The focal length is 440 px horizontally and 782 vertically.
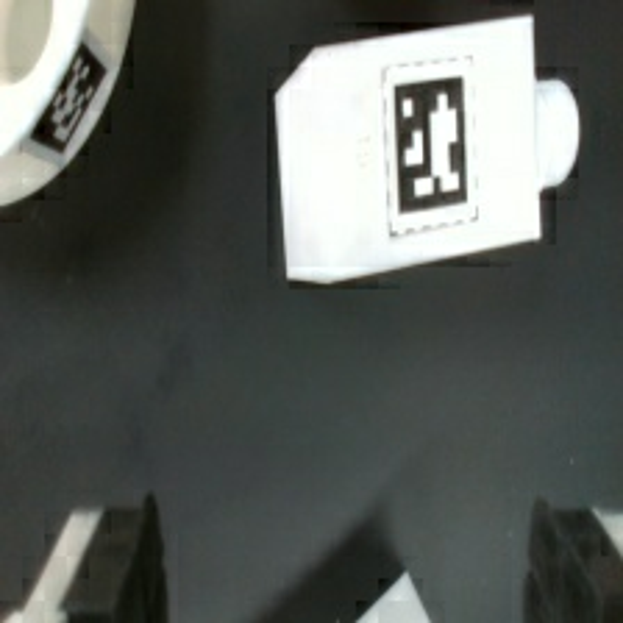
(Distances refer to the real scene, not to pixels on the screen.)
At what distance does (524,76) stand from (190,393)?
0.385 ft

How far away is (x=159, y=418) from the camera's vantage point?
5.85 inches

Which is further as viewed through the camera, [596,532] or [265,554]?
[265,554]

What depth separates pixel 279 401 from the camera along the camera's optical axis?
0.505ft

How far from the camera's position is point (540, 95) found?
0.138 meters

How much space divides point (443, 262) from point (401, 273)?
0.62 inches

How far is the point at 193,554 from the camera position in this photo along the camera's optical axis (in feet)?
0.499

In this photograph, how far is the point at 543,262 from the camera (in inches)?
6.49

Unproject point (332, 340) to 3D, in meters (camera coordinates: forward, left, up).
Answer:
(0.155, -0.006, -0.007)

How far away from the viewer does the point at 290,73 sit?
14.9cm

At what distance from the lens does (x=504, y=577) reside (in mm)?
169

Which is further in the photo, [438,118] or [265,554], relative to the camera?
[265,554]

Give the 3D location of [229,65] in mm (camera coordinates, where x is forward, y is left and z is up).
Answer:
(146, 29, 45)

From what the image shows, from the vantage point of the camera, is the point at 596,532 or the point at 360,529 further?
the point at 360,529

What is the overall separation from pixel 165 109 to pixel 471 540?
0.140 meters

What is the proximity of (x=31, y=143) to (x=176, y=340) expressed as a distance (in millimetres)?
52

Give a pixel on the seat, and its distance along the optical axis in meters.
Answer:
(51,98), 0.119 meters

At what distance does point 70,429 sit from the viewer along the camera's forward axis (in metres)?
0.145
